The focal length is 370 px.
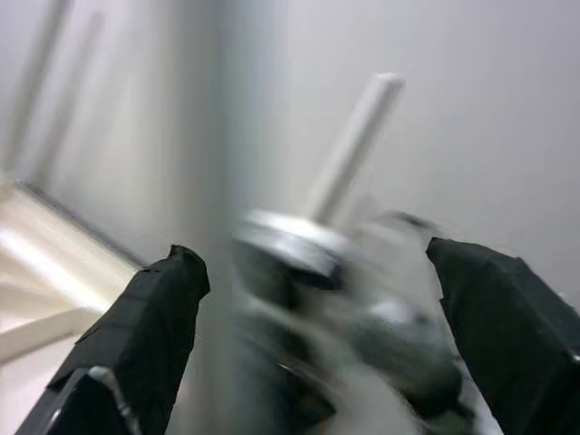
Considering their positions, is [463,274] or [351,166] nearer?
[463,274]

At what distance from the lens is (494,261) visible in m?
0.08

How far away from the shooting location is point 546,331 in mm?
64

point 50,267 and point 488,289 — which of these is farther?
point 50,267

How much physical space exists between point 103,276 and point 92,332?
1.688ft

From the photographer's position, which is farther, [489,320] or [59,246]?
[59,246]

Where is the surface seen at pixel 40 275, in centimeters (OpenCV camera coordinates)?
(-32.8, 7.4, 46.9)

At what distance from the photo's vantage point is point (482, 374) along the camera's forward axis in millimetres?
79

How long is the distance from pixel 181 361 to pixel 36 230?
23.52 inches

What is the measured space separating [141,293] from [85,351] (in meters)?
0.01

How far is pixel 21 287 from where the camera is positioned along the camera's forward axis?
16.08 inches

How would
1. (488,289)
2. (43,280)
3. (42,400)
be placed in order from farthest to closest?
(43,280) → (488,289) → (42,400)

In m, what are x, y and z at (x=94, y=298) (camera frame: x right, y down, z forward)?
(-0.259, 0.104, 0.470)

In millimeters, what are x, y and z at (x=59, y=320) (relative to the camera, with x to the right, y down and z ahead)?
(-265, 115, 410)

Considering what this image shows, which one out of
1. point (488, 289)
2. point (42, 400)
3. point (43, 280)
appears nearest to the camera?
point (42, 400)

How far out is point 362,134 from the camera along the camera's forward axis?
473 millimetres

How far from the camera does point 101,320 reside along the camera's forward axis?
6.7 centimetres

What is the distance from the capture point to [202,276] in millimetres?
103

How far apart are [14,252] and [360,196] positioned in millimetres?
498

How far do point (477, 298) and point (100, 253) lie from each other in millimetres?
591

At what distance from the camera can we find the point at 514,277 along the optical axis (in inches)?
2.90

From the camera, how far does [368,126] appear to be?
0.47 meters

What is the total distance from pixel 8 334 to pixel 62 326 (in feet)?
0.20
